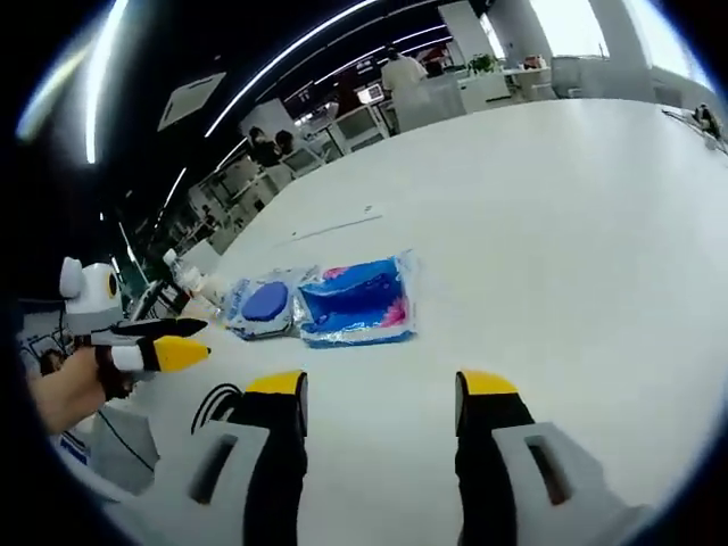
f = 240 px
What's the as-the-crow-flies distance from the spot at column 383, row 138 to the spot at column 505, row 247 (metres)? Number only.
2.635

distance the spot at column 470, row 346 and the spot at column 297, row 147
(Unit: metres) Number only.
2.967

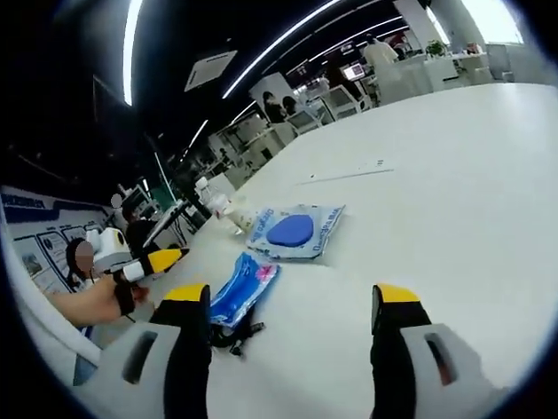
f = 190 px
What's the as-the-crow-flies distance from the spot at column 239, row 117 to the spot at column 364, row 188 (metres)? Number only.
5.920

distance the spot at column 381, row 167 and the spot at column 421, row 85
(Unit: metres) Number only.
1.234

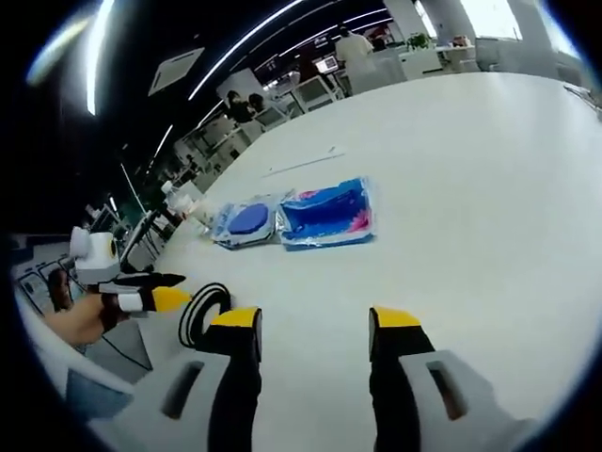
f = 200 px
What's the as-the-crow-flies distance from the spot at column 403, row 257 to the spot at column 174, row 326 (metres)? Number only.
0.411

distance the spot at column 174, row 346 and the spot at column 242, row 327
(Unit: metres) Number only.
0.325

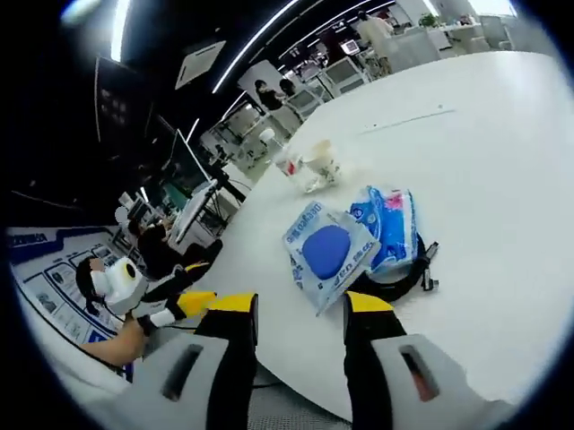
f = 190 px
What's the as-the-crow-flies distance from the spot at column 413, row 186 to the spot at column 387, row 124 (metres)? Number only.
0.261

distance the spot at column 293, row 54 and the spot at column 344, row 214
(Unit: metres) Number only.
3.780

